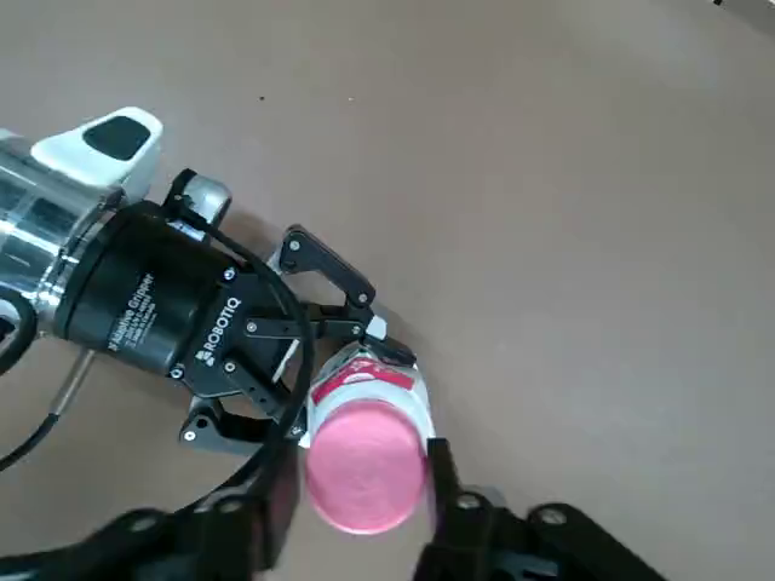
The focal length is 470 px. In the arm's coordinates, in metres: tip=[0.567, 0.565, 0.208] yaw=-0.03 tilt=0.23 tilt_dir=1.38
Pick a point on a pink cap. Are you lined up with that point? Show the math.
Pink cap: at (366, 470)
Where the gripper would land: (363, 456)
Offset right in the picture ≈ 0.001 m
Offset up in the picture ≈ -0.004 m
Picture right, in the arm's axes = (cos(yaw), sin(yaw)) = (cos(-0.03), sin(-0.03)) = (1.000, -0.030)
Picture up, in the arm's axes = (-sin(yaw), cos(yaw)) = (0.030, 1.000)
Move = offset right * picture right + offset up * picture up = 0.001 * (1.000, -0.030) + (-0.004) * (0.030, 1.000) = (0.001, -0.004) m
Goal = tip + move = (0.567, 0.565) + (0.001, -0.004) = (0.568, 0.561) m
Distance to move = sqrt(0.001^2 + (-0.004)^2) = 0.004 m
Lined up (within 0.02 m)? 0.004 < 0.02, so yes
